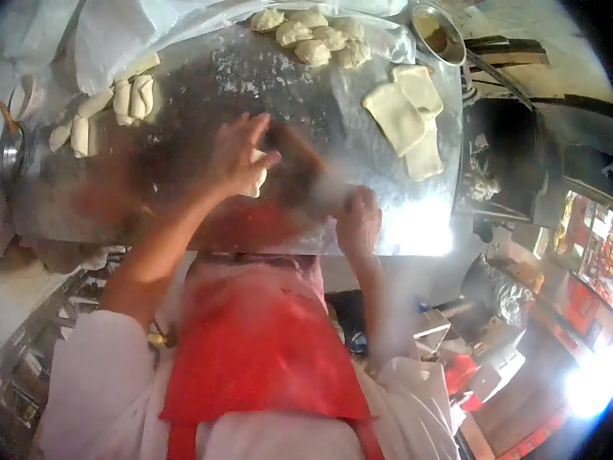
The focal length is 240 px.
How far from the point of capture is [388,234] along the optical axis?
0.562 metres

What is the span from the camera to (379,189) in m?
0.515

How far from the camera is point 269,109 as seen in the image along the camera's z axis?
0.416m

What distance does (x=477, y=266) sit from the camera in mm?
1673

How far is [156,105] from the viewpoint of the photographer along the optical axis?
0.360 meters

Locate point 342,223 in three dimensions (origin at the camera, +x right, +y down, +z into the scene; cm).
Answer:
(7.0, -1.3, 45.3)

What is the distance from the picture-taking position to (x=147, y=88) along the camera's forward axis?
0.316m

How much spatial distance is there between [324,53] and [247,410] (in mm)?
546

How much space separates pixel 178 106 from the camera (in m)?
0.372

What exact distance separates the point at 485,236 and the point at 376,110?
1861 mm

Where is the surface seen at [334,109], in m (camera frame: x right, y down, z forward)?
(0.063, -0.248, 0.442)

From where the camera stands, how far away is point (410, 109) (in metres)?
0.458

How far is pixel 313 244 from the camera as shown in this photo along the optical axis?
51.9 cm

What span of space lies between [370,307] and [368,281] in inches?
2.09

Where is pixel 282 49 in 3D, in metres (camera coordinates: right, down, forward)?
(-0.039, -0.376, 0.382)
